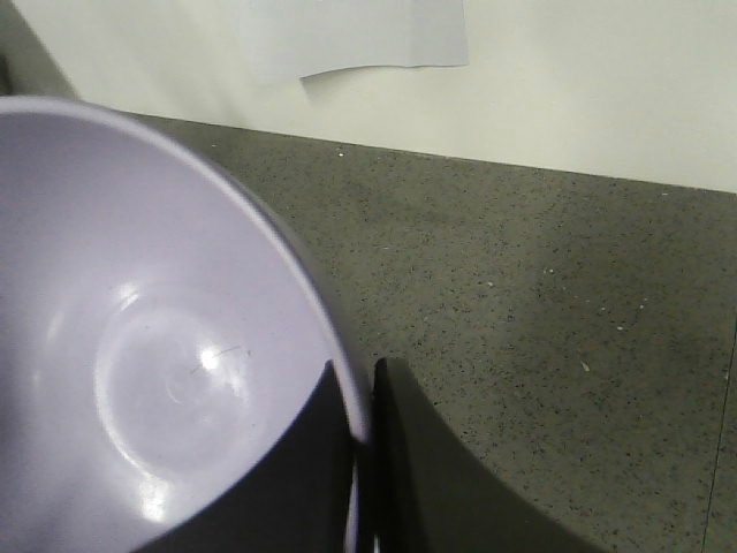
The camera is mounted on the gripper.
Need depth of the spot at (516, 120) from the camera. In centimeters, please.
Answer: Depth: 51.2 centimeters.
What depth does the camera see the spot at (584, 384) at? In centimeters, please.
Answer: Somewhere near 41.5 centimeters.
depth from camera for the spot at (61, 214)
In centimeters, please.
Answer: About 14.0 centimeters.
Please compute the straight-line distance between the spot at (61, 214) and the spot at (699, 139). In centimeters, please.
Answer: The distance is about 46.0 centimeters.
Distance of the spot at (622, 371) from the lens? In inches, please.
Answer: Around 16.3 inches.
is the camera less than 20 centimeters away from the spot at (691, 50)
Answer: No
